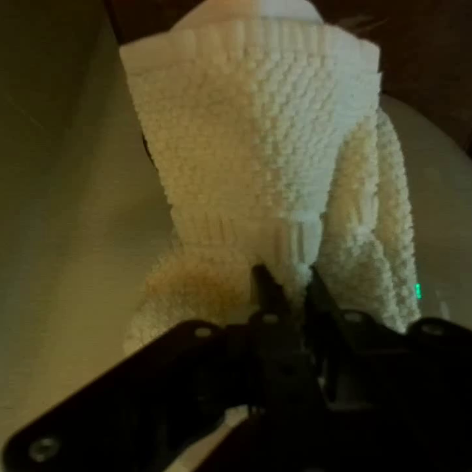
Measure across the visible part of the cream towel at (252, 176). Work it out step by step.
Real span ≈ 8.4 cm
Endpoints: (162, 183), (403, 165)
Apparent span = √((403 − 162)² + (183 − 165)²) = 242 px
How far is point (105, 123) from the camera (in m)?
0.605
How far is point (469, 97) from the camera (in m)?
0.312
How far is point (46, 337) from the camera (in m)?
0.487
